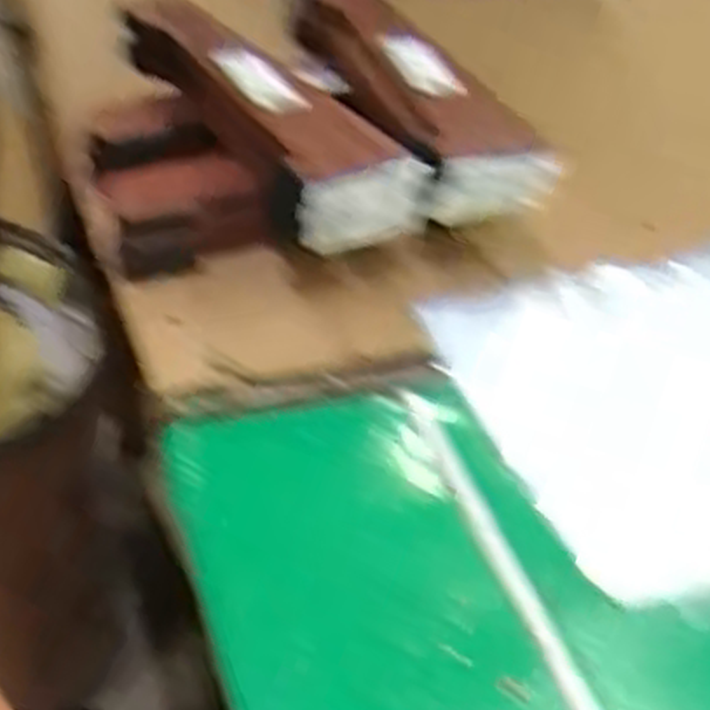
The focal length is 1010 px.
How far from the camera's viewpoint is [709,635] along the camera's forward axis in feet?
1.656

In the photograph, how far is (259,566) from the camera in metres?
0.509

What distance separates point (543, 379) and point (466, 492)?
153 millimetres

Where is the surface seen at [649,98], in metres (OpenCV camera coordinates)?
(0.370, -0.322, 1.334)

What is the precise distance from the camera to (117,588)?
3.749 ft

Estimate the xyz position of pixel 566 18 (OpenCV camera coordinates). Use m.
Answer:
(0.262, -0.420, 1.322)

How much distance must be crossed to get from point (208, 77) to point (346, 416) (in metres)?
0.268

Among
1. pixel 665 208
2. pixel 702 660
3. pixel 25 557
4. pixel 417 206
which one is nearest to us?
pixel 702 660

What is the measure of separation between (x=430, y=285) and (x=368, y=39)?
20.9 cm

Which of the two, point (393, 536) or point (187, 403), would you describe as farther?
point (187, 403)

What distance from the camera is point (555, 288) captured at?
689 millimetres

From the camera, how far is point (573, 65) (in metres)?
1.383

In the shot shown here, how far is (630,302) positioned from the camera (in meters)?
0.683

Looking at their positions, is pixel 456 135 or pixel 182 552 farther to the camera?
pixel 456 135

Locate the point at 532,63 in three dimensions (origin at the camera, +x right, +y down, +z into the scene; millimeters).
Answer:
(240, -394, 1428)

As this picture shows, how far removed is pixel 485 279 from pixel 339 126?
146 millimetres

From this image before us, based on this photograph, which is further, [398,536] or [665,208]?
[665,208]

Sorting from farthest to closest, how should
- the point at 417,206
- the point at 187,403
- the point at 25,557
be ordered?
the point at 25,557 → the point at 417,206 → the point at 187,403

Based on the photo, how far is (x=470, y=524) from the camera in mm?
534

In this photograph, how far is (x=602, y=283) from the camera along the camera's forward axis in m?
0.697

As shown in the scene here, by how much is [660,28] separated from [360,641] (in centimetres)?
97.1

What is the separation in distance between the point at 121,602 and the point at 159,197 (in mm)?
622

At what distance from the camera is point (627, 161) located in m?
1.447
